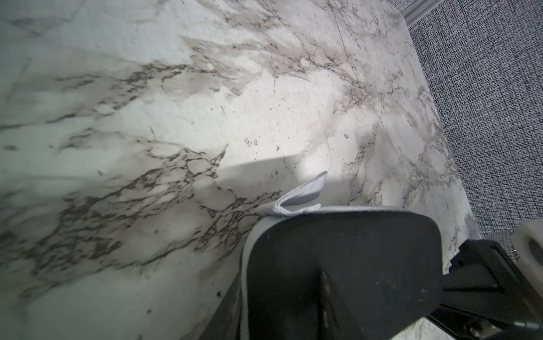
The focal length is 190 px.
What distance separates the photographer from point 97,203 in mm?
79

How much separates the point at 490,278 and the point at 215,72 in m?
0.254

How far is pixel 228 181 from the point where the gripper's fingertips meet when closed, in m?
0.058

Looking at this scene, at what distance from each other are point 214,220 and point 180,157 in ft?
0.120

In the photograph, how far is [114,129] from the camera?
0.088m

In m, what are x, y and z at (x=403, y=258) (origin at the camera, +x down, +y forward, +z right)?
(0.049, 0.116, 0.077)

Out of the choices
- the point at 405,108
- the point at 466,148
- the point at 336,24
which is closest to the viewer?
the point at 336,24

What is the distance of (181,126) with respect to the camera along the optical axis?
106 millimetres

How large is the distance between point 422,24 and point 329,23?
52.0cm

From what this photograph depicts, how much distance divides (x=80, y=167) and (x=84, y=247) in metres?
0.030

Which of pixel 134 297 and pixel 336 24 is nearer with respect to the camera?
pixel 134 297

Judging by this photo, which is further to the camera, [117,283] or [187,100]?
[187,100]

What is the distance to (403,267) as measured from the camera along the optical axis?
0.379 feet

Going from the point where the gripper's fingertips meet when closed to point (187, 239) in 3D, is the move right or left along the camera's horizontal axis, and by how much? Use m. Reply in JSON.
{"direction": "left", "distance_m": 0.046}

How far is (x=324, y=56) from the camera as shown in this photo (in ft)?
0.698

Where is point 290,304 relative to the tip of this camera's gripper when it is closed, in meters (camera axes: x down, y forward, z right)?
(0.000, -0.017, 0.005)

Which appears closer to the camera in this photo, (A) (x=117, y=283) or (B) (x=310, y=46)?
(A) (x=117, y=283)

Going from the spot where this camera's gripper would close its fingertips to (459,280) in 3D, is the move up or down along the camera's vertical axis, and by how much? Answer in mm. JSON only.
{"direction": "down", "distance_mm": 29}

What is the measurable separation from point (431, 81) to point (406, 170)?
451 millimetres

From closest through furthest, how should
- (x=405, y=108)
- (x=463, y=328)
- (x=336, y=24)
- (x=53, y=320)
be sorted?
(x=53, y=320) → (x=463, y=328) → (x=336, y=24) → (x=405, y=108)

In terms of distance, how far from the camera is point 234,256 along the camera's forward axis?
0.353 ft

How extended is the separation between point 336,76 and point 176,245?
21.9 cm

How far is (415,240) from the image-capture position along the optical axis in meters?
0.125

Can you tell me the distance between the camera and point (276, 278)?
0.259 ft

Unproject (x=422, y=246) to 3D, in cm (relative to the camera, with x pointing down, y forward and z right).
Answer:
(4.6, 12.8, 9.8)

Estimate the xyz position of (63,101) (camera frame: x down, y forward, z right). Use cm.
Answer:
(-2.9, 8.0, -9.0)

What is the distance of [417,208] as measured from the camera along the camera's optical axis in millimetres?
272
